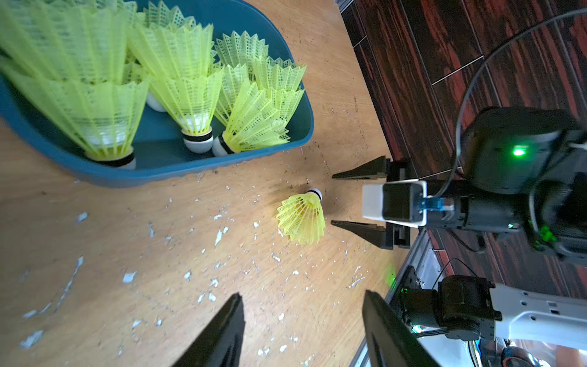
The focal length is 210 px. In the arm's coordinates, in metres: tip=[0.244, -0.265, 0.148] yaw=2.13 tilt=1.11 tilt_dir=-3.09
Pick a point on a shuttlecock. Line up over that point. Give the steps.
Shuttlecock: at (300, 217)
Spot straight below the gripper: (192, 293)
Gap right in the picture ≈ 0.128 m
Gap up in the picture ≈ 0.090 m
Picture right, in the arm's axes = (cos(yaw), sin(yaw)) = (cos(2.13), sin(2.13)) = (-0.531, 0.848)
Picture up, in the arm's axes = (-sin(yaw), cos(yaw)) = (-0.848, -0.531)
Move = gap right * picture right + gap up * picture up = 0.128 * (-0.531, 0.848) + 0.090 * (-0.848, -0.531) = (-0.144, 0.061) m
Target = tip + move = (0.244, -0.265) + (-0.144, 0.061) = (0.100, -0.204) m
Length of the move = sqrt((-0.144)^2 + 0.061^2) = 0.156 m
Lined up already (within 0.02 m)? 0.156 >= 0.02, so no
